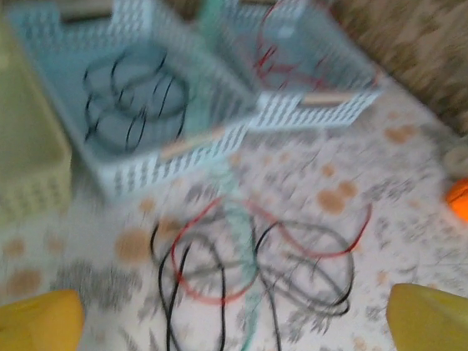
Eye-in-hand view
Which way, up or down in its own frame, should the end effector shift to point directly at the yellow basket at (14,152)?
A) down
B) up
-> A)
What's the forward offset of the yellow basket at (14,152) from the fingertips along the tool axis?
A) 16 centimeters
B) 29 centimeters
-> B)
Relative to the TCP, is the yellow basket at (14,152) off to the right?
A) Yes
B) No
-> B)
